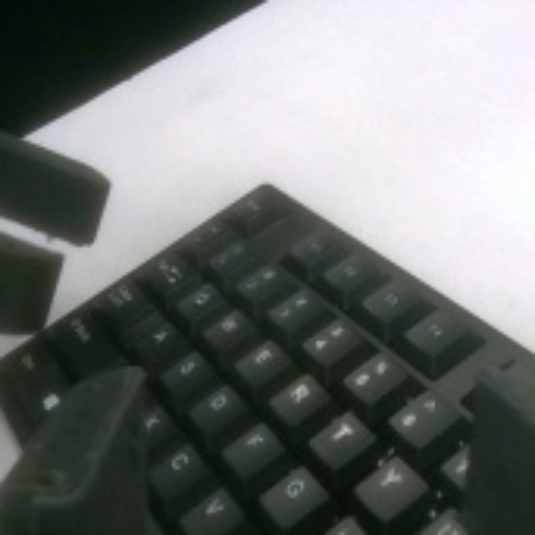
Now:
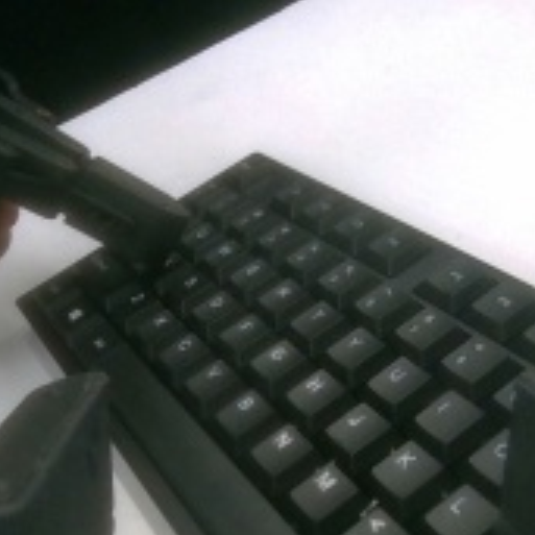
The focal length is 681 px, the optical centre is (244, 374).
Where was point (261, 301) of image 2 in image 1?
[272, 406]
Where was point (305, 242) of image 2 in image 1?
[326, 321]
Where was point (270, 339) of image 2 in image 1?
[284, 461]
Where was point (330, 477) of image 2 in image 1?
out of view
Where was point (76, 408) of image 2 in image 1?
on the gripper
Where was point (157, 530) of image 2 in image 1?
out of view
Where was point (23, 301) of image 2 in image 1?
out of view
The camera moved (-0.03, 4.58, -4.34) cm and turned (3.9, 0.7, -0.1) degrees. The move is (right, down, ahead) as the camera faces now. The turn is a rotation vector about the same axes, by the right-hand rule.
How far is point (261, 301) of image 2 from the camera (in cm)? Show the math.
Match in image 1: (272, 406)
Lens distortion: small
With the camera's turn undone = (272, 406) rotated by (-3.9, -0.7, 0.1) degrees = (264, 453)
Parallax in y = 453 - 301 = 152 px
Pixels from centre = 453 - 374 = 79 px
Depth = (focal length * move down - pixels from centre * move ahead) / parallax = (681 * 4.58 - 79 * (-4.34)) / 152 = (3118.98 - (-342.86)) / 152 = 3461.84 / 152 = 22.8 cm
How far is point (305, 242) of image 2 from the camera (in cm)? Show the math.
Match in image 1: (326, 321)
Lens distortion: small
With the camera's turn undone = (326, 321) rotated by (-3.9, -0.7, 0.1) degrees = (317, 368)
Parallax in y = 368 - 242 = 126 px
Pixels from centre = 368 - 374 = -6 px
Depth = (focal length * move down - pixels from centre * move ahead) / parallax = (681 * 4.58 - (-6) * (-4.34)) / 126 = (3118.98 - 26.04) / 126 = 3092.94 / 126 = 24.5 cm
